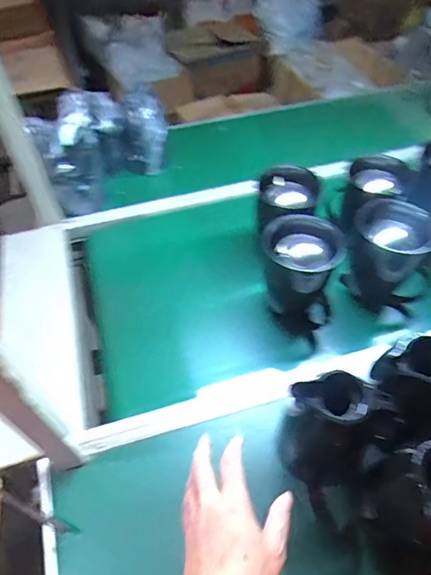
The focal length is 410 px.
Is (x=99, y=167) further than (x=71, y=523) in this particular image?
Yes

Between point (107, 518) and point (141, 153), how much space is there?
0.785 meters

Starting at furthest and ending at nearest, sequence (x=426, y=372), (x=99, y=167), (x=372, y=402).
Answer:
(x=99, y=167), (x=426, y=372), (x=372, y=402)

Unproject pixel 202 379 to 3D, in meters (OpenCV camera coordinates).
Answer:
(-0.024, 0.167, 0.753)

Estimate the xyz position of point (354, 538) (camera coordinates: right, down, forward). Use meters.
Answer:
(0.190, 0.343, 0.567)

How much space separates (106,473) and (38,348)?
0.932 feet

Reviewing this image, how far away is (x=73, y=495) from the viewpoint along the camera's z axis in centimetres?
59.9

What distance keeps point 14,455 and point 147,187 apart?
0.691 m

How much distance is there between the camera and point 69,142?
0.861 metres

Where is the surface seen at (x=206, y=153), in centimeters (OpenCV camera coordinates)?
(-3.0, -45.2, 140.0)

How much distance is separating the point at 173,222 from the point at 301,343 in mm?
446

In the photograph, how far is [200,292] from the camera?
2.886ft

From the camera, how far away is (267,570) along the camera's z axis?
33.2cm

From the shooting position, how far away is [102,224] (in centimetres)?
97.7

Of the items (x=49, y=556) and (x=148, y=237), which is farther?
(x=148, y=237)

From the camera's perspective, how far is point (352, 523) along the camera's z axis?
22.62 inches

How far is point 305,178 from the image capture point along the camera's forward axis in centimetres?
79.9

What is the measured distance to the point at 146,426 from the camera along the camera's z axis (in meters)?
0.669

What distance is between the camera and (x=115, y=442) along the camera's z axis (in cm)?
65.3

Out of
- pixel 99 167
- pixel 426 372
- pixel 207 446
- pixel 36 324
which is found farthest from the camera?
pixel 99 167

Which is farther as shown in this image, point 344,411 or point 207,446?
point 344,411

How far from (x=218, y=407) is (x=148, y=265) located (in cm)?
42.9

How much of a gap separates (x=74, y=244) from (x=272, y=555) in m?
0.781
